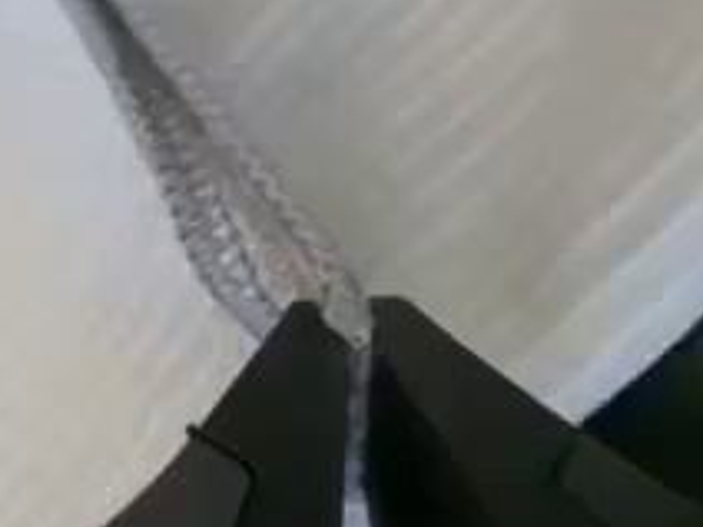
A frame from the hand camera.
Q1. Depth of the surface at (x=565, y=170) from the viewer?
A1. 18.4cm

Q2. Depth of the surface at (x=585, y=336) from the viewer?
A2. 18.1cm

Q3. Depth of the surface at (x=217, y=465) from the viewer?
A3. 7.0cm

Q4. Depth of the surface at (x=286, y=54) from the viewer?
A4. 20.5cm

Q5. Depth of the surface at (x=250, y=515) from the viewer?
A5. 6.3cm

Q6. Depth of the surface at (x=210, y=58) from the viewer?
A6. 21.1cm

